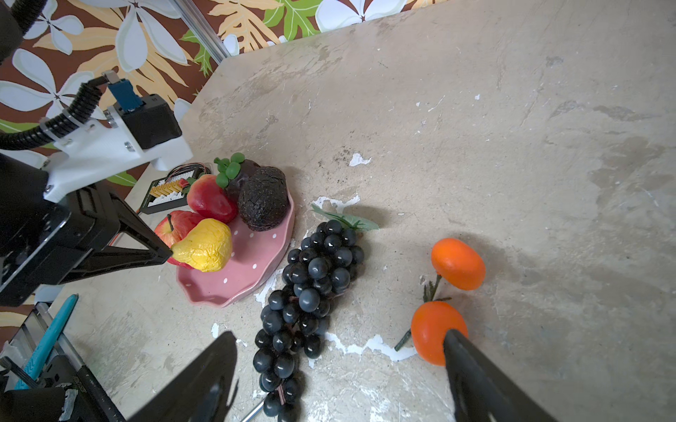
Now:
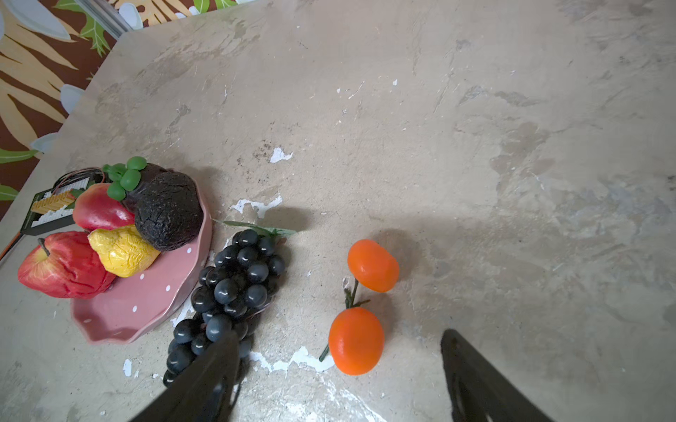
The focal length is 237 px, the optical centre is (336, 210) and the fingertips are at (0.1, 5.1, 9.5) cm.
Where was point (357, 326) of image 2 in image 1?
[442, 319]
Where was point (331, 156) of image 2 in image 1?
[410, 163]
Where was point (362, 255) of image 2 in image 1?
[449, 251]
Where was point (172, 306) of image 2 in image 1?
[259, 282]
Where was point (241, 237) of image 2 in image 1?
[327, 226]
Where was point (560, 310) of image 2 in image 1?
out of view
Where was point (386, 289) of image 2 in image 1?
[471, 289]
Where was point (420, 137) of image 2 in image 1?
[505, 148]
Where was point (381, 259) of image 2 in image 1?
[468, 258]
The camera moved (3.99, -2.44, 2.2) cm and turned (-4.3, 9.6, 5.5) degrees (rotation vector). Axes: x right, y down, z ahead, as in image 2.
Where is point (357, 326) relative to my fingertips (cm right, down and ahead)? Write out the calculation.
In image 1: (442, 319)
Lens distortion: small
Without the rotation = (442, 319) rotated by (4.3, -9.6, -5.5) degrees = (403, 285)
Disparity in x = 403 - 357 = 46 px
Pixels from centre = 403 - 336 = 67 px
Depth = (focal length * move right - pixels from centre * move ahead) / disparity = (237 * 3.99 - 67 * 2.2) / 46 = (945.63 - 147.4) / 46 = 798.23 / 46 = 17.4 cm
Right of the camera ≈ 1.6 cm
Down from the camera ≈ 7.9 cm
From the fingertips = (right, down, depth) - fingertips = (1.6, 7.9, 17.4) - (0.1, 5.1, 9.5) = (1.5, 2.8, 7.9) cm
Is that point where the fingertips would close? no
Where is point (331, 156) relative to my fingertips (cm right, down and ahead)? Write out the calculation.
In image 1: (410, 163)
Lens distortion: small
Without the rotation = (410, 163) rotated by (4.3, -9.6, -5.5) degrees = (364, 141)
Disparity in x = 364 - 331 = 33 px
Pixels from centre = 364 - 336 = 28 px
Depth = (focal length * move right - pixels from centre * move ahead) / disparity = (237 * 3.99 - 28 * 2.2) / 33 = (945.63 - 61.6) / 33 = 884.03 / 33 = 26.8 cm
Right of the camera ≈ -0.5 cm
Down from the camera ≈ -5.7 cm
From the fingertips = (right, down, depth) - fingertips = (-0.5, -5.7, 26.8) - (0.1, 5.1, 9.5) = (-0.6, -10.8, 17.3) cm
Is that point where the fingertips would close? no
